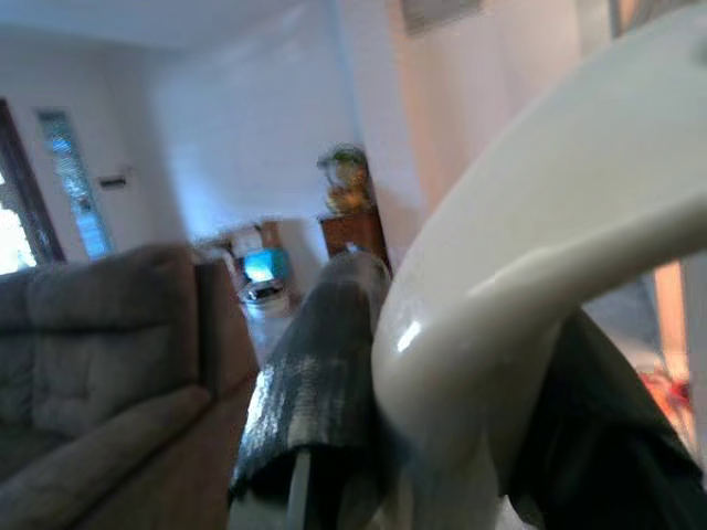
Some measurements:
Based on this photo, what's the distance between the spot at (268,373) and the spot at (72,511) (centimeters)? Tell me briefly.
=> ~110.0 cm
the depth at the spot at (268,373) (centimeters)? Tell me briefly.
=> It's 6.3 cm away.
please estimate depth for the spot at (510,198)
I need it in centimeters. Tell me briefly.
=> Estimated at 6.6 cm.
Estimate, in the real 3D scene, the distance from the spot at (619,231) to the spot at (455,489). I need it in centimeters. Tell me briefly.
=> They're about 4.3 cm apart.
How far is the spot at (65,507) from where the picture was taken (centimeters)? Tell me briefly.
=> 88.6 cm, roughly.
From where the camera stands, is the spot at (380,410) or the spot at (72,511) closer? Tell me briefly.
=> The spot at (380,410) is in front.
